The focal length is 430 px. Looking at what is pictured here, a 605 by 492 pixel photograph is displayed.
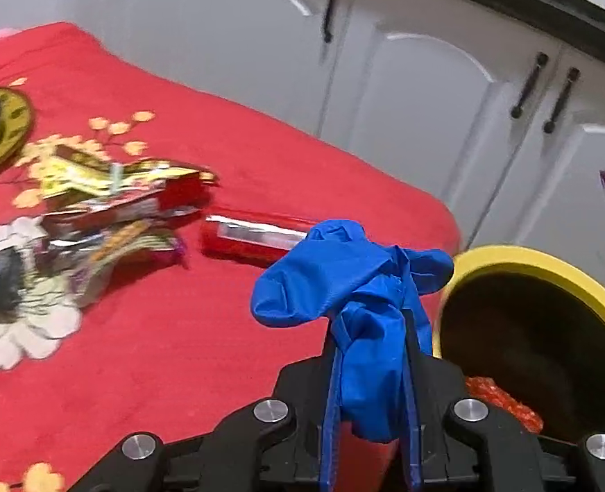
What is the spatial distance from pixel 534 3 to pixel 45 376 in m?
0.737

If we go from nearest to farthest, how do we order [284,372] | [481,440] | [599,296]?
[481,440], [284,372], [599,296]

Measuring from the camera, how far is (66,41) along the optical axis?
447 millimetres

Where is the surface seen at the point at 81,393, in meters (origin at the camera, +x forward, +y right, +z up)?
(0.179, -0.109, -0.071)

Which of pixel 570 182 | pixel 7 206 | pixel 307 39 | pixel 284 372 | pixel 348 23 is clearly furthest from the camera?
pixel 307 39

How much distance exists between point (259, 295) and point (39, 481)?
0.145m

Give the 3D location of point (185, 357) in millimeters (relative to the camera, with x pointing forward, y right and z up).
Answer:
(207, -60, -56)

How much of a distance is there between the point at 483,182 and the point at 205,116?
573 mm

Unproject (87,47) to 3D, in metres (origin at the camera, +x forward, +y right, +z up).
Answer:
(0.449, -0.280, 0.241)

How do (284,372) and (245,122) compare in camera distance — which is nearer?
(284,372)

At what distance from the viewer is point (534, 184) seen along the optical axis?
69.0 centimetres

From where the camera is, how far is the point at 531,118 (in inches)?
24.93

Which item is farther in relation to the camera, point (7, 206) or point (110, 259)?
point (7, 206)

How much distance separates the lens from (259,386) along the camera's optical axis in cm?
20.3

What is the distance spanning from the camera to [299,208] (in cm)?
30.9

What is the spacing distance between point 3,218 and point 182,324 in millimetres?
157

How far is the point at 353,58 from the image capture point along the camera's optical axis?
769 millimetres

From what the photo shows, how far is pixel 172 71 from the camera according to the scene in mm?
1071

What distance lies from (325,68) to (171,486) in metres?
0.851

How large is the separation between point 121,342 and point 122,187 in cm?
10.7

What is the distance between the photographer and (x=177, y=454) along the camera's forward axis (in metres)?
0.077

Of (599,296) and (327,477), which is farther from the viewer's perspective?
(599,296)

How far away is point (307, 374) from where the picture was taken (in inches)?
3.73
